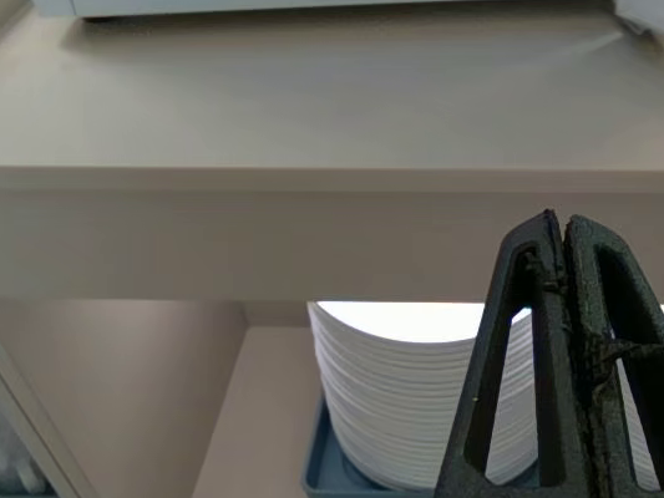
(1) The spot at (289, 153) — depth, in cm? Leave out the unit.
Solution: 42.9
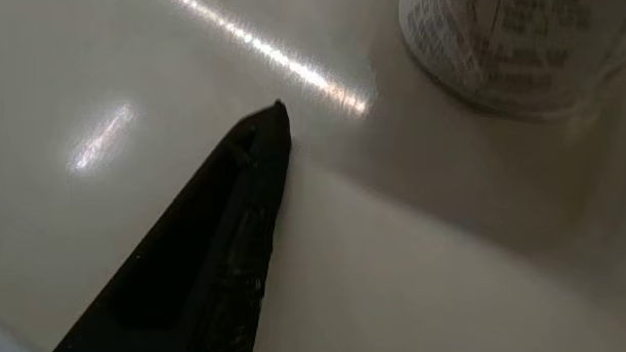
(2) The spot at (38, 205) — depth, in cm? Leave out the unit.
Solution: 15.0
